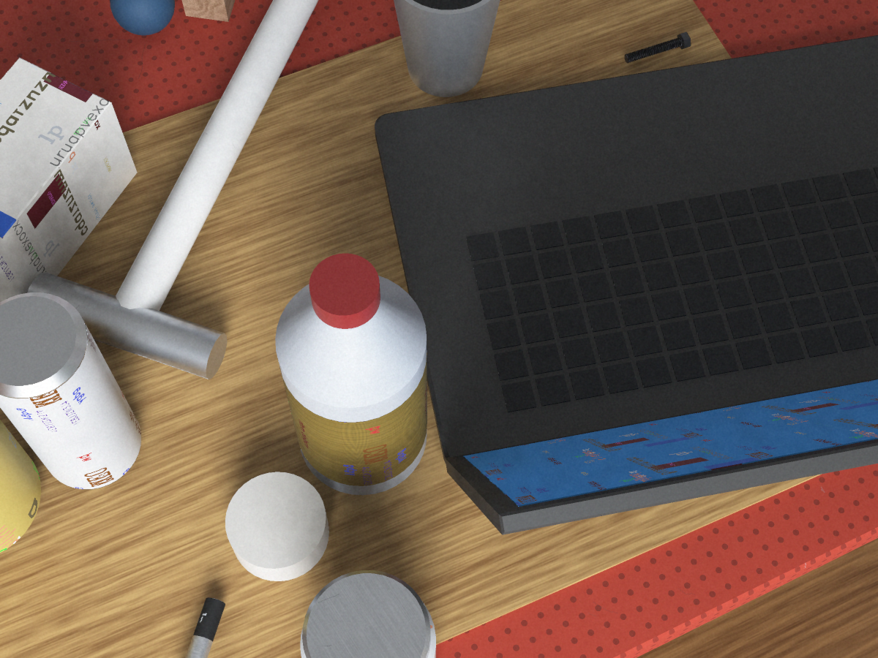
**How far from the camera would you say the cap at (x=277, y=526) is? Reply in plain English.**
About 67.1 cm from the camera.

**which of the bottle at (x=355, y=376) and the bolt at (x=660, y=47) does the camera see from farther away
Reply in plain English.**
Farther: the bolt

**Not the pixel distance, the real one: how far is the bottle at (x=355, y=376) from the bolt at (x=660, y=47)? Reply in plain English.**
Looks like 35.8 cm.

